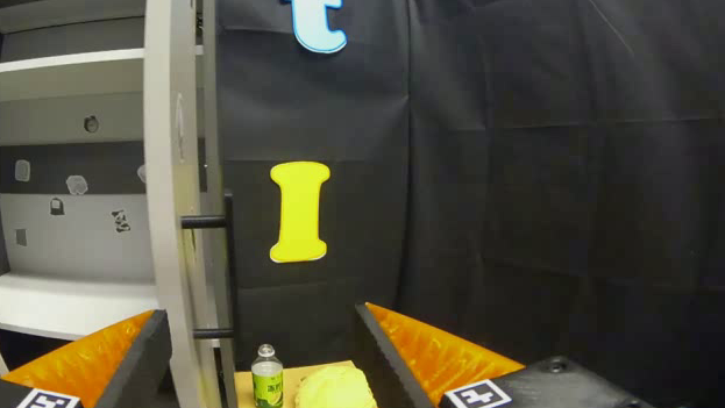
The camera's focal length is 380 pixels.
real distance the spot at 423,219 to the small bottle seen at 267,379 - 0.741 m.
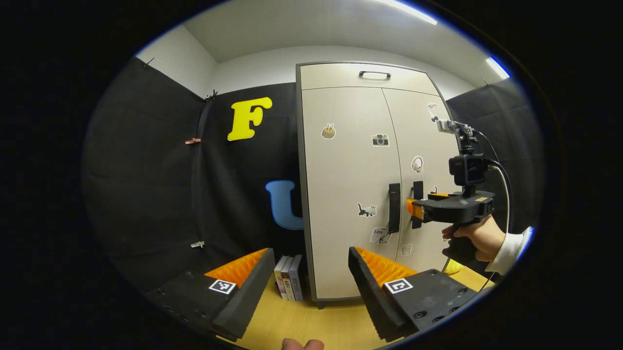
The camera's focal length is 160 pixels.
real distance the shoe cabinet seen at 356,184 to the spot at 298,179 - 0.486 m.
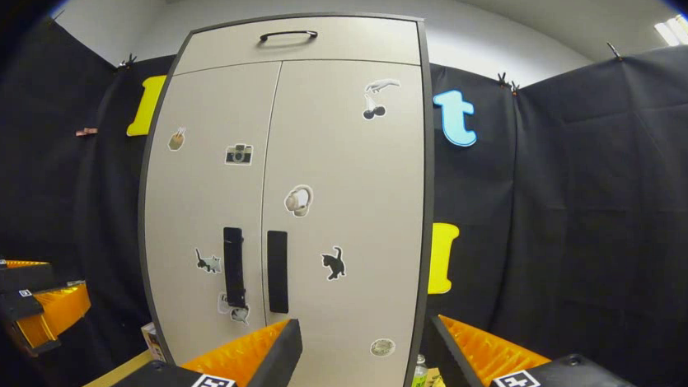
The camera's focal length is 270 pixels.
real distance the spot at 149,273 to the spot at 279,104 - 0.464 m.
